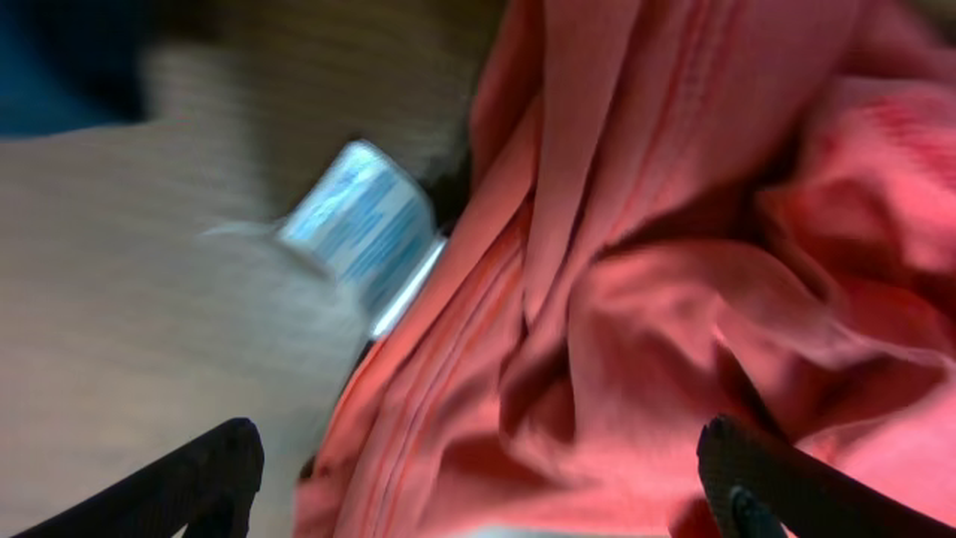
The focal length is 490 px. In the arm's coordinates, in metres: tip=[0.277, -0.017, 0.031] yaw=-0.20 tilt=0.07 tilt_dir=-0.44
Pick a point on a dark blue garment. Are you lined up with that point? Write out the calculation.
Dark blue garment: pixel (70, 39)
Spot straight below the gripper: (470, 355)
Gap right in the image ≈ -0.059 m
Gap up in the image ≈ 0.071 m
Image right, in the arm's axes = (cos(yaw), sin(yaw)) = (cos(-0.20), sin(-0.20)) = (0.980, -0.199)
Image up, in the arm's axes = (-sin(yaw), cos(yaw)) = (0.199, 0.980)
Move = gap right * image right + gap up * image up = -0.059 * (0.980, -0.199) + 0.071 * (0.199, 0.980) = (-0.044, 0.081) m
Target = tip + move = (0.277, -0.017) + (-0.044, 0.081) = (0.233, 0.064) m
Distance to move = sqrt((-0.044)^2 + 0.081^2) = 0.092 m
Lined up (within 0.02 m)? 0.092 >= 0.02, so no
